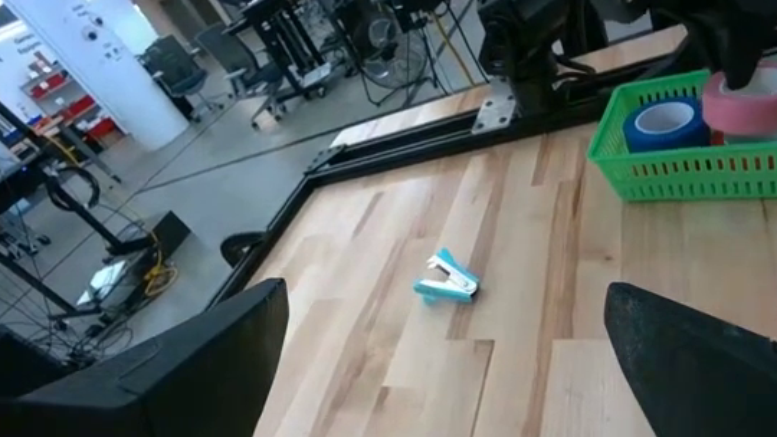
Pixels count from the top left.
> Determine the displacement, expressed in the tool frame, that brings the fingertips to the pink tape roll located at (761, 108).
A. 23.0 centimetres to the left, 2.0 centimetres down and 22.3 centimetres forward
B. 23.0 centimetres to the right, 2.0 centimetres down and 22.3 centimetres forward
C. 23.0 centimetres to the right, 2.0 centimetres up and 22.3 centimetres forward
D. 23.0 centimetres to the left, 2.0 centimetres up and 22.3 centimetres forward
C
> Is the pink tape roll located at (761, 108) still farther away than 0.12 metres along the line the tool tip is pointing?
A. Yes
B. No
A
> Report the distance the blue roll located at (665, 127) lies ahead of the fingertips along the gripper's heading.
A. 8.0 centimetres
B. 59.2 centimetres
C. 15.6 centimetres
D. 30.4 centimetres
D
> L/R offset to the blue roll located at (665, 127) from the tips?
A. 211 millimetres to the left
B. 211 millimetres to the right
B
